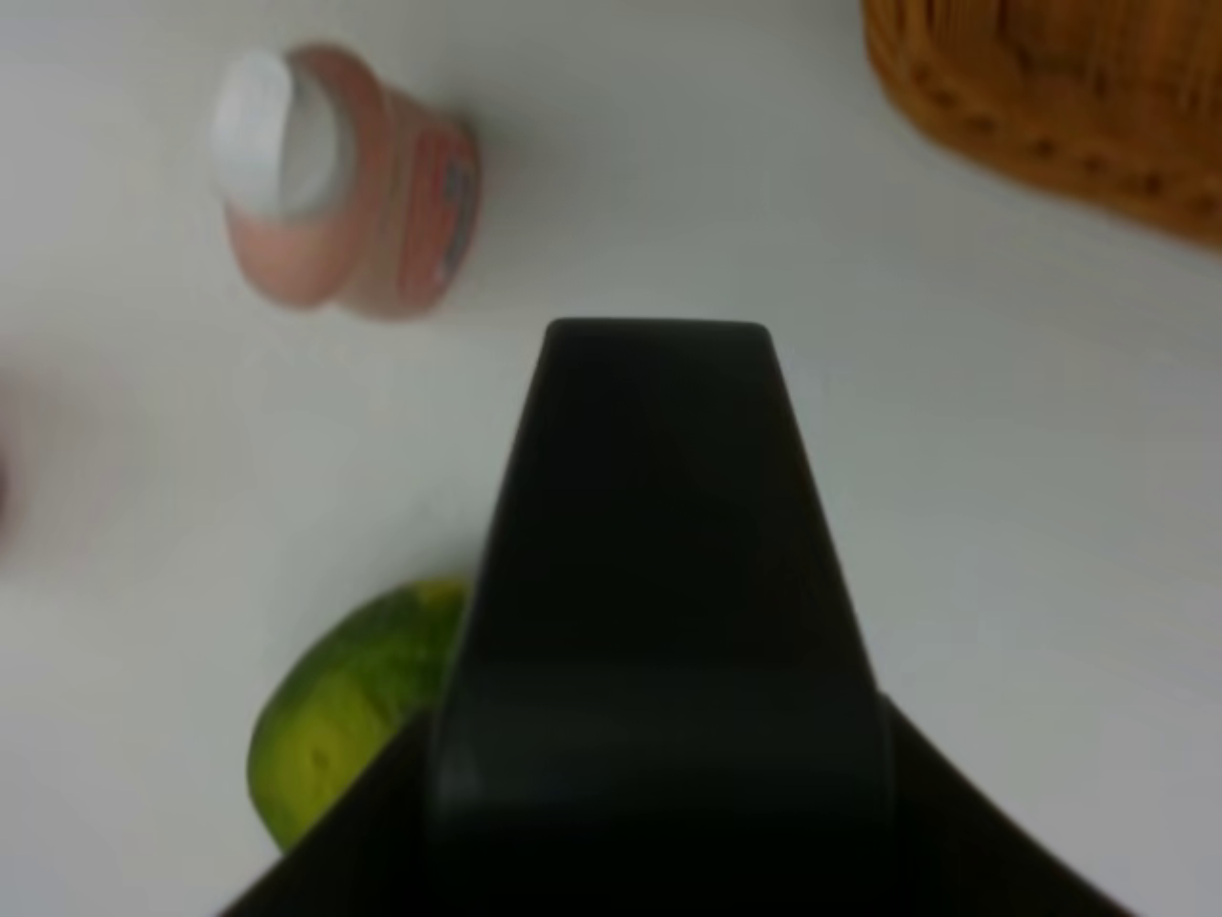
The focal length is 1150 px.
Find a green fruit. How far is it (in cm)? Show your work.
Location: (375, 669)
Edge pixels: (253, 796), (463, 585)
Size in pixels = sqrt((463 - 253)^2 + (796 - 585)^2) = 298 px
Real size: about 7.2 cm
Distance from the camera = focal length * real size / size in pixels = 1150 * 7.2 / 298 = 27.8 cm
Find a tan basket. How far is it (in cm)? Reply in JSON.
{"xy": [1089, 100], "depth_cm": 28.8}
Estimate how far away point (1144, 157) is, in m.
0.239
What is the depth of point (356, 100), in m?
0.223
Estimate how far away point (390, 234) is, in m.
0.261
